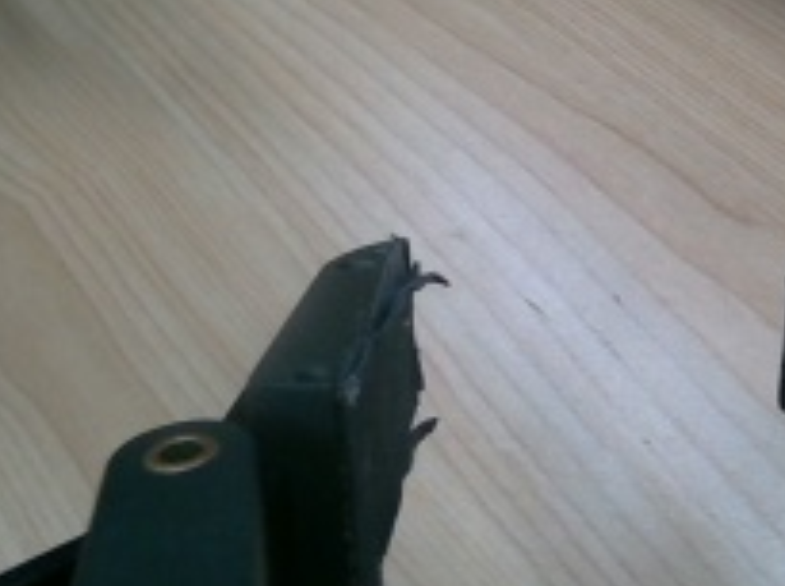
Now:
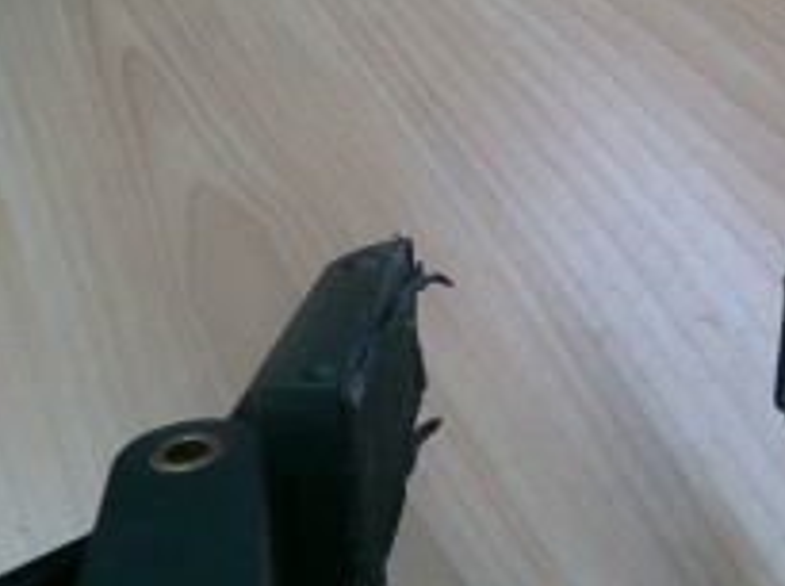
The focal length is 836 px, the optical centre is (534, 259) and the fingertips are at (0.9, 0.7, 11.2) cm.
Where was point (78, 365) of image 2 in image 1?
out of view
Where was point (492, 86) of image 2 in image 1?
[246, 53]
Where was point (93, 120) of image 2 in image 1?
out of view
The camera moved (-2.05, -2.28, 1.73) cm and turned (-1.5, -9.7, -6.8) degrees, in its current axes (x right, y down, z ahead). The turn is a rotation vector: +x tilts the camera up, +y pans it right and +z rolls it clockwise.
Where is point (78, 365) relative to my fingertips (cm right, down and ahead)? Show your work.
Same point in image 1: out of view, so can't triangulate
Depth: about 19.1 cm
Right of the camera = (x - centre x) * depth / focal length = (78 - 534) * 19.1 / 836 = -10.4 cm
Down from the camera = (y - centre y) * depth / focal length = (365 - 259) * 19.1 / 836 = 2.4 cm
From the fingertips = (right, down, depth) - fingertips = (-10.4, 2.4, 19.1) - (0.9, 0.7, 11.2) = (-11.3, 1.7, 7.9) cm
If I closed now, would that point be between the fingertips? no
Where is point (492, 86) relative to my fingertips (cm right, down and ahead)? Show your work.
Same point in image 1: (246, 53)
Lens distortion: small
Corrected for the turn = (246, 53) rotated by (1.5, 9.7, 6.8) degrees = (422, 15)
Shift in y = 15 - 86 = -71 px
Pixels from centre = 15 - 259 = -244 px
Depth = (focal length * move down - pixels from centre * move ahead) / shift = (836 * (-2.28) - (-244) * 1.73) / (-71) = (-1906.08 - (-422.12)) / (-71) = -1483.96 / (-71) = 20.9 cm
Right of the camera = (x - centre x) * depth / focal length = (492 - 534) * 20.9 / 836 = -1.1 cm
Down from the camera = (y - centre y) * depth / focal length = (86 - 259) * 20.9 / 836 = -4.3 cm
From the fingertips = (right, down, depth) - fingertips = (-1.1, -4.3, 20.9) - (0.9, 0.7, 11.2) = (-2.0, -5.0, 9.7) cm
If I closed now, would that point be between the fingertips? no
